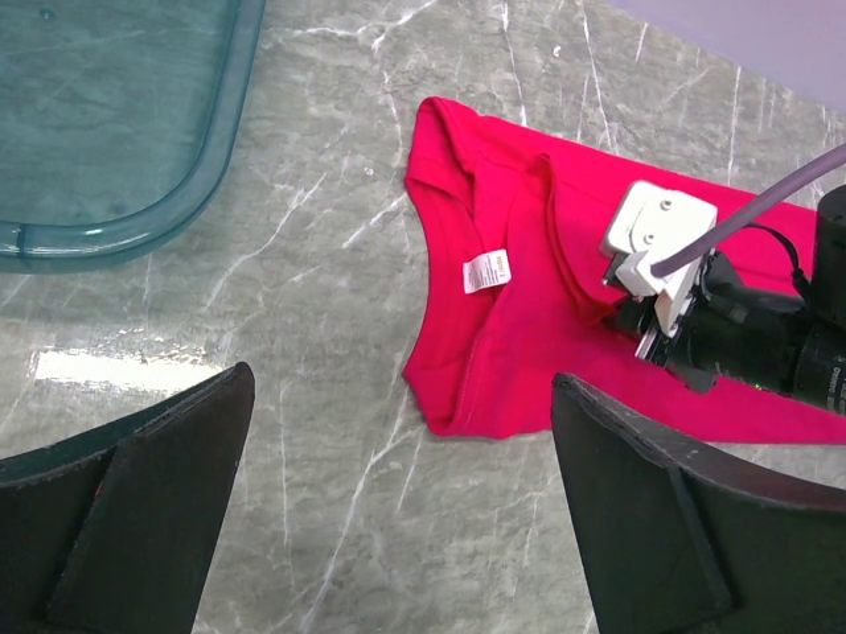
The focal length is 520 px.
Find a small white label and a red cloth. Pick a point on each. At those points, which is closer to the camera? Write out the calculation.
Small white label: pixel (485, 271), depth ≈ 37.9 cm
Red cloth: pixel (492, 184), depth ≈ 42.1 cm
Comparison: 37.9 < 42.1
Closer to the camera: small white label
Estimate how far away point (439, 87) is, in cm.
43.5
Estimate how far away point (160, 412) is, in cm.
10.7
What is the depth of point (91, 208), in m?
0.311
